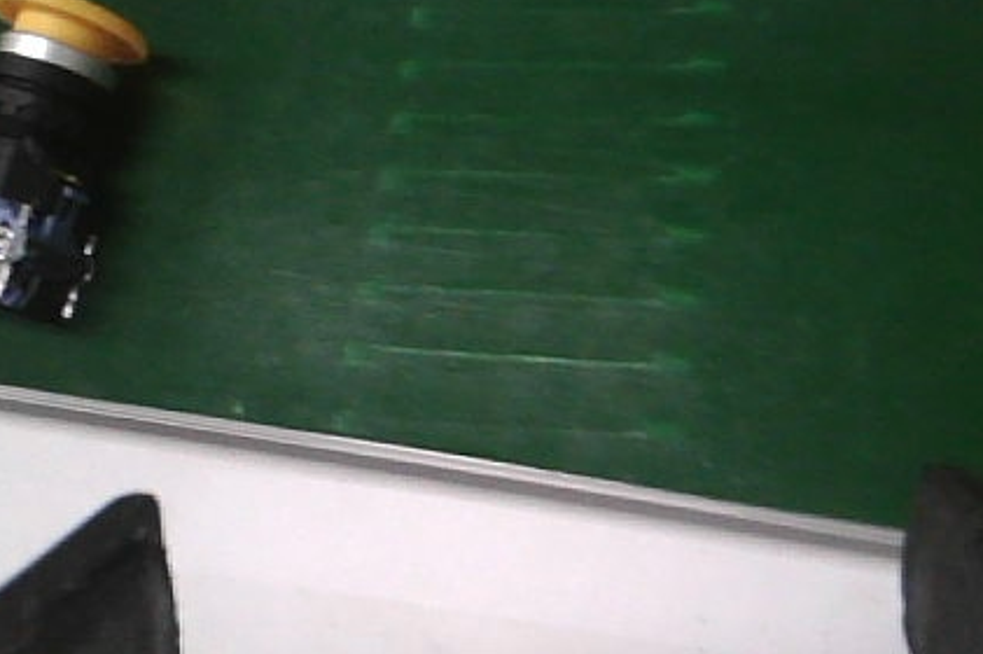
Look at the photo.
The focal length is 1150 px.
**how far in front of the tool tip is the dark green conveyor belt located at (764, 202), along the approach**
6.0in

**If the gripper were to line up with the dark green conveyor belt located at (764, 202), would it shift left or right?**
right

